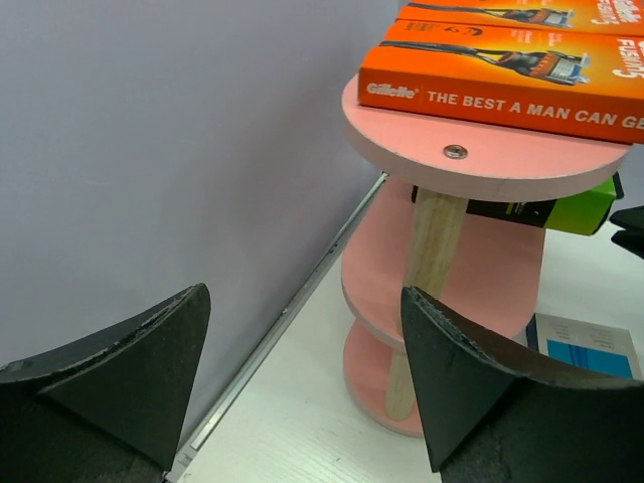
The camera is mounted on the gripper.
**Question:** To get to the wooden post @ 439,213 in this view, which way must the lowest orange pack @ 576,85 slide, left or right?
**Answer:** Left

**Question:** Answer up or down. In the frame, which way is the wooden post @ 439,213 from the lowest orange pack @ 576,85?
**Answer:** Down

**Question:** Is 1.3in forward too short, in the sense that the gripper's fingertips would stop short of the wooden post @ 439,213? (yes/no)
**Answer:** Yes

